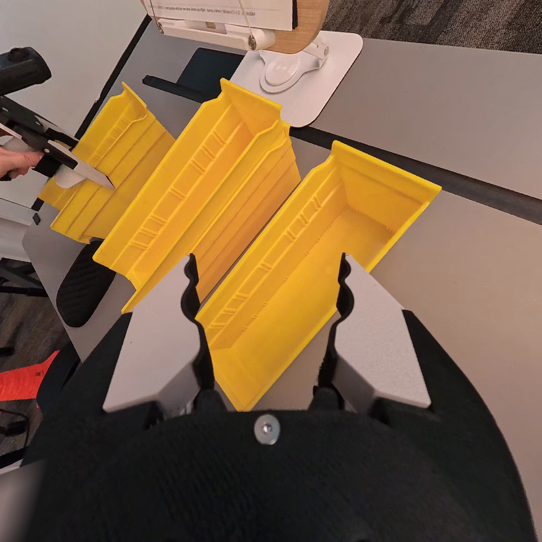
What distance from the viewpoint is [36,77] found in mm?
299

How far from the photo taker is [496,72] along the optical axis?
269mm

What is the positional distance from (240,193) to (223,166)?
0.100 meters

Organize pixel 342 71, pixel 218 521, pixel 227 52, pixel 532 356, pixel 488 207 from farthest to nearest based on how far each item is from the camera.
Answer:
pixel 227 52 > pixel 342 71 > pixel 488 207 > pixel 532 356 > pixel 218 521

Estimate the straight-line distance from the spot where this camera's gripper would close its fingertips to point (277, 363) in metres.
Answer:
0.200

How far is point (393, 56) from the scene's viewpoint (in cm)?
32.6

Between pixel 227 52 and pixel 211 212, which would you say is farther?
pixel 227 52

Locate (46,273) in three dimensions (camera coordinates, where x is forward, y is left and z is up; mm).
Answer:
(589, 582, -7)

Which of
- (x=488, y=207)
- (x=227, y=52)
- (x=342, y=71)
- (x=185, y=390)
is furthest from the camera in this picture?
(x=227, y=52)

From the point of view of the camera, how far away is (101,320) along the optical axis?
1.524 feet

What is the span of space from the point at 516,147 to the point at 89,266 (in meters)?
0.708

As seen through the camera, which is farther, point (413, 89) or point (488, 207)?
point (413, 89)

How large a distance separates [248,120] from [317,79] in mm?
166

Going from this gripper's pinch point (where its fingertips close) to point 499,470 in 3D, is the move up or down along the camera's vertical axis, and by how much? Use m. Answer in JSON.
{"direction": "down", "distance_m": 0.055}

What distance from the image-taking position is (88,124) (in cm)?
227.1

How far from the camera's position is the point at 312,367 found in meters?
0.285

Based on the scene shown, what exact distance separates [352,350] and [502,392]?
0.254m

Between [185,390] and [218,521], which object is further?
[185,390]

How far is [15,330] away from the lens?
1.992 metres

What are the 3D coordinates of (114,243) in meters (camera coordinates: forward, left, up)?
(0.301, 0.207, 0.036)

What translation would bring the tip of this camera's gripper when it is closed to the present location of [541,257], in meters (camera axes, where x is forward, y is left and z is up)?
(0.069, -0.265, 0.000)

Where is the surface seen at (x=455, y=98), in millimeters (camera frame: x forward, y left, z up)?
(282, -229, 214)

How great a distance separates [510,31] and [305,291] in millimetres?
1482

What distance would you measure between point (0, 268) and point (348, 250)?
1.919 meters

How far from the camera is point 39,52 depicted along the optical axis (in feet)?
6.025

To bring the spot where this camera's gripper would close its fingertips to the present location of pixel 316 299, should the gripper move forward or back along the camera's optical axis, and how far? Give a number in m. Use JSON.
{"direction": "forward", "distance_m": 0.144}

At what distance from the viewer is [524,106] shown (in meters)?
0.251
